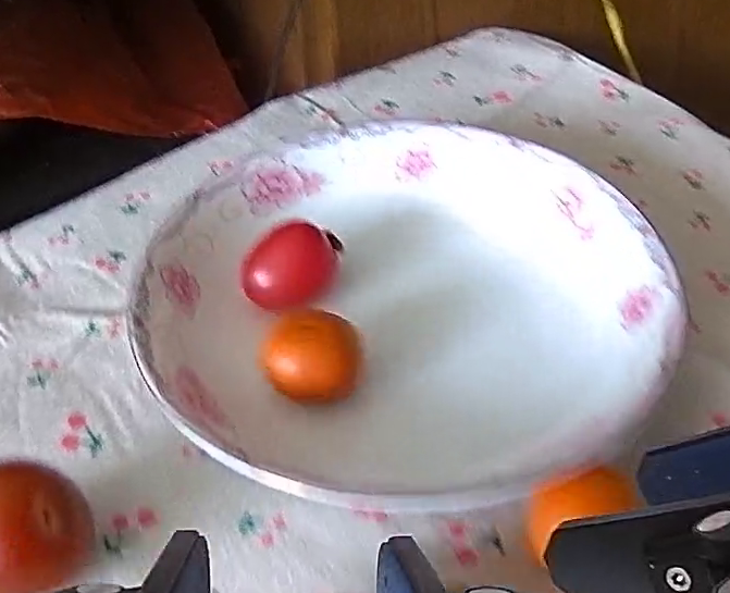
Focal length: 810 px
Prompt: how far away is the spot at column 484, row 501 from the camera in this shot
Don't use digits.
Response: twenty centimetres

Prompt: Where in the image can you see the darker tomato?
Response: column 19, row 530

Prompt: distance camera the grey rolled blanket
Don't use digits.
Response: not visible

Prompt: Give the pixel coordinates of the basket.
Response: not in this picture

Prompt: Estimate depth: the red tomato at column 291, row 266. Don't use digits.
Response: twenty-seven centimetres

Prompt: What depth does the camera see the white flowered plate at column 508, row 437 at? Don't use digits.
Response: twenty-four centimetres

